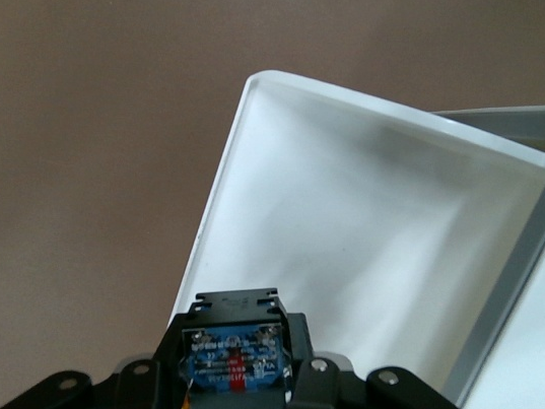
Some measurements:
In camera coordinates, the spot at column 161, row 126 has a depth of thirty-nine centimetres.
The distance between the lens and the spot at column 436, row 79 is thirty-eight centimetres.
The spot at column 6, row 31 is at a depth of thirty-seven centimetres.
